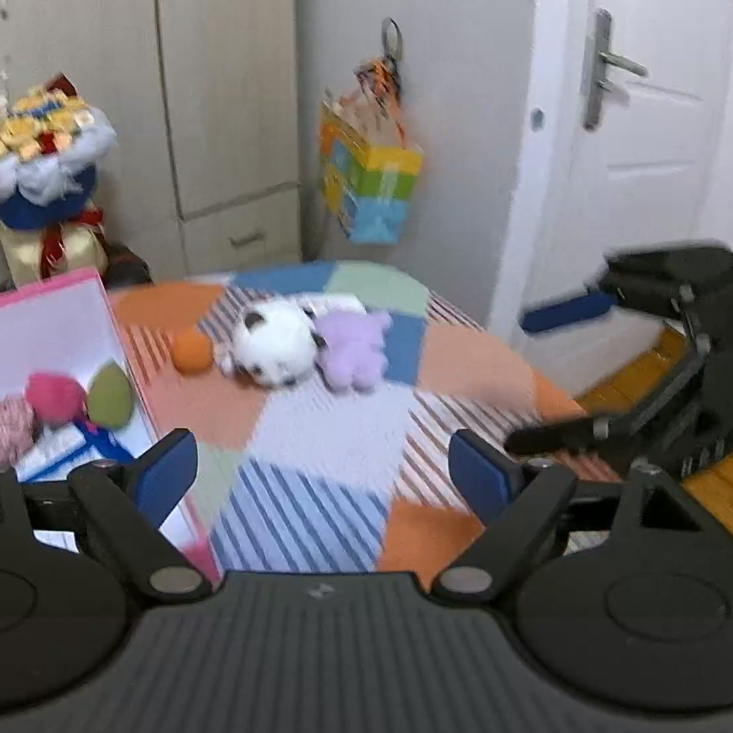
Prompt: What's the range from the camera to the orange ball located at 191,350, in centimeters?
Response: Estimated at 44.6 centimeters.

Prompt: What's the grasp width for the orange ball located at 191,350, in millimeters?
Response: That'd be about 41 millimeters.

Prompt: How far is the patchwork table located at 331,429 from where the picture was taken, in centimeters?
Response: It's about 40.4 centimeters away.

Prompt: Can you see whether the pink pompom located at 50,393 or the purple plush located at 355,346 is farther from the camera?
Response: It's the purple plush.

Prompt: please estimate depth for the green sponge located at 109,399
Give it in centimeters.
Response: It's 37.6 centimeters away.

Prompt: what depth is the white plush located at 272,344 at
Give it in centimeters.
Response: The depth is 40.5 centimeters.

